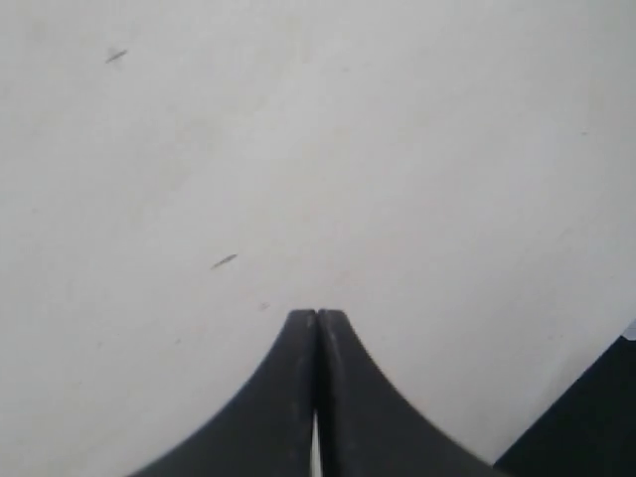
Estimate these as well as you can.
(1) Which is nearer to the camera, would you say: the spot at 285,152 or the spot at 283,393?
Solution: the spot at 283,393
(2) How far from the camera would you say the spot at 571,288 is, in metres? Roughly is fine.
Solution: 0.29 meters
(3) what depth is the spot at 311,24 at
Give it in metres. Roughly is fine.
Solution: 0.23 meters
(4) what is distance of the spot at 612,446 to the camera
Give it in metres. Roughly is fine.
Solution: 0.32 meters
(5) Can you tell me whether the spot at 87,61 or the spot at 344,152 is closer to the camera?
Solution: the spot at 87,61
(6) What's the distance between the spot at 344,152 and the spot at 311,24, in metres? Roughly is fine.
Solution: 0.06 meters
